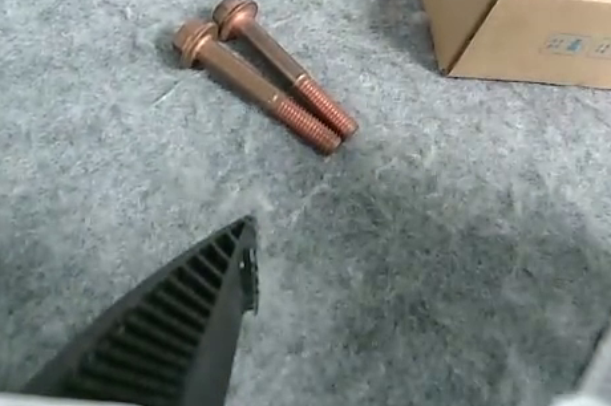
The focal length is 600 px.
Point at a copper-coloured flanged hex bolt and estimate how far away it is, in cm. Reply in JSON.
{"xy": [195, 40], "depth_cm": 23.0}
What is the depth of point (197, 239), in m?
0.198
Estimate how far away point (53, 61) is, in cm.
22.9
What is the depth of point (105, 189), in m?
0.202
